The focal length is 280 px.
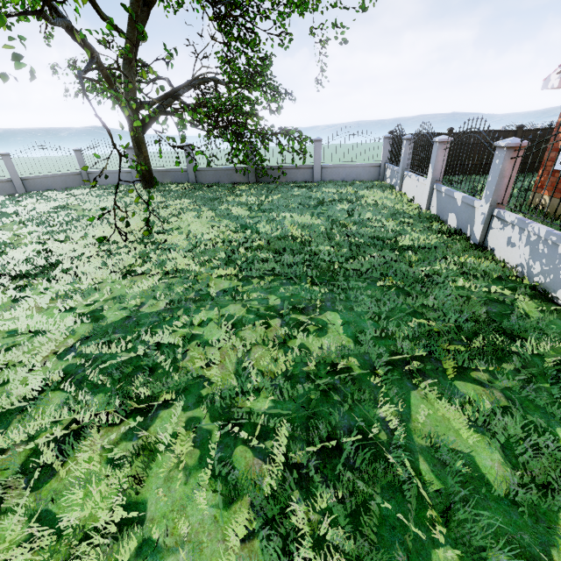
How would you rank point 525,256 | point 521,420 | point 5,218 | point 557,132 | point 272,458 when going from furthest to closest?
point 5,218, point 525,256, point 557,132, point 521,420, point 272,458

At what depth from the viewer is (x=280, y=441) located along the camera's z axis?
107 inches

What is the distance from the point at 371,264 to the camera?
6285mm

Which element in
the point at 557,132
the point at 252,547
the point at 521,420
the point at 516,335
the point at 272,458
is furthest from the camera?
the point at 557,132

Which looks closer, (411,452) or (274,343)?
(411,452)

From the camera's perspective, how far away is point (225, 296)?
528 centimetres

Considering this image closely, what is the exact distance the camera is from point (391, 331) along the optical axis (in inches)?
161

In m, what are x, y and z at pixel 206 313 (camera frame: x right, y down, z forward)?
(-1.27, 0.56, 4.82)

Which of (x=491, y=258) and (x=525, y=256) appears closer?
(x=525, y=256)

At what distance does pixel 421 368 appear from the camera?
354 cm

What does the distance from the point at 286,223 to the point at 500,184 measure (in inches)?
211

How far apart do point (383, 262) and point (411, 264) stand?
25.4 inches

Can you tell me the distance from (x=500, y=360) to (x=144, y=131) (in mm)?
17679

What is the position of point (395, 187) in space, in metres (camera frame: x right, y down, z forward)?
(5.46, -4.42, 13.28)

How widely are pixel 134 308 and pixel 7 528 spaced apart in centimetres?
314

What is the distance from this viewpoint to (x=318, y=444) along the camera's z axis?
106 inches

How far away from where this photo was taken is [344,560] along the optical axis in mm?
1964

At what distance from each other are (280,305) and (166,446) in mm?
2719

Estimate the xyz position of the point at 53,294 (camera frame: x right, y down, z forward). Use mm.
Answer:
(-4497, 270, 5566)

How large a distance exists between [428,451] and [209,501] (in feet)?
6.68

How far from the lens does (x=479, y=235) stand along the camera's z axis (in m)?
6.57

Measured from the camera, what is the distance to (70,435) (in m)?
2.96

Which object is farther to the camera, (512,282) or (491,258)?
(491,258)
